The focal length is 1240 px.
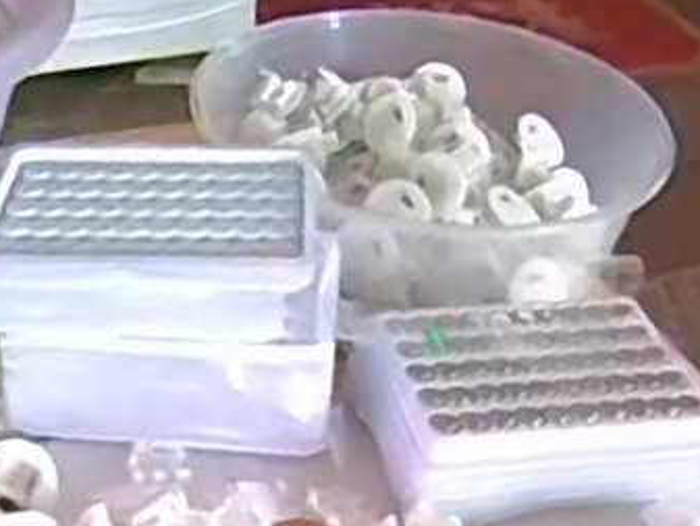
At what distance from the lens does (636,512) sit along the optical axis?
1.609ft

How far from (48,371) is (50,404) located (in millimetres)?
16

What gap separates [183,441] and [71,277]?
0.287 ft

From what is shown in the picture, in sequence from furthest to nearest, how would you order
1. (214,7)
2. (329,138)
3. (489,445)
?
(214,7) → (329,138) → (489,445)

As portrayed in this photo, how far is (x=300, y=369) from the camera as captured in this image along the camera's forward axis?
0.480 meters

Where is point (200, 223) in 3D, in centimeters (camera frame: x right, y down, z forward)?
(-5.9, -1.5, 48.2)

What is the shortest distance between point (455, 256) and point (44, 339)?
0.694ft

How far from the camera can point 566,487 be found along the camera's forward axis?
483mm

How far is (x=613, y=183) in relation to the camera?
2.190ft

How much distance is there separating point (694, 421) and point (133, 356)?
8.77 inches

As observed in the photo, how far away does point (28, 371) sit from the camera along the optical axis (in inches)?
18.82

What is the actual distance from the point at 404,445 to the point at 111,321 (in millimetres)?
122

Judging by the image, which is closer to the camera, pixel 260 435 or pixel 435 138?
pixel 260 435

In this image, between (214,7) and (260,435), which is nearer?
(260,435)

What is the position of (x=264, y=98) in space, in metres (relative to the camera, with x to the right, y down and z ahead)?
(-0.047, -0.091, 0.685)

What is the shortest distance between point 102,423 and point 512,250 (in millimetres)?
221

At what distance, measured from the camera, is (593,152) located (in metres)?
0.687

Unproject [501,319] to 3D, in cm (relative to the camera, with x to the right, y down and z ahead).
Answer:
(6.5, 2.4, 53.6)

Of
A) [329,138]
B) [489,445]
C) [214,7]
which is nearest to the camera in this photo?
[489,445]

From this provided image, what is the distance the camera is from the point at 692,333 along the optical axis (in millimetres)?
1977

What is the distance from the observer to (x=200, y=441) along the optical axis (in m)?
0.497

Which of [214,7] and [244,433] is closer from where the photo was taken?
[244,433]

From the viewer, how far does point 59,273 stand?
45.5cm
